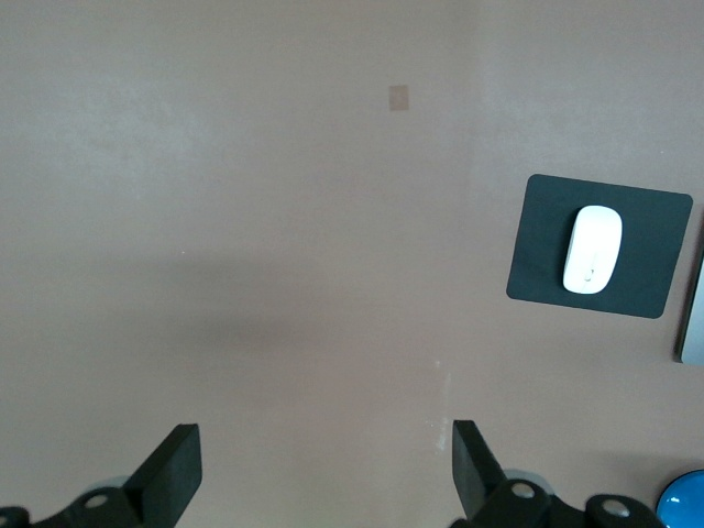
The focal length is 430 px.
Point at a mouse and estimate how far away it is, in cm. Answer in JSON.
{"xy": [592, 250], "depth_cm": 52.2}
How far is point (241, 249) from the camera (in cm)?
56.8
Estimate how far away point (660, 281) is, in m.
0.545
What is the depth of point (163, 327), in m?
0.594
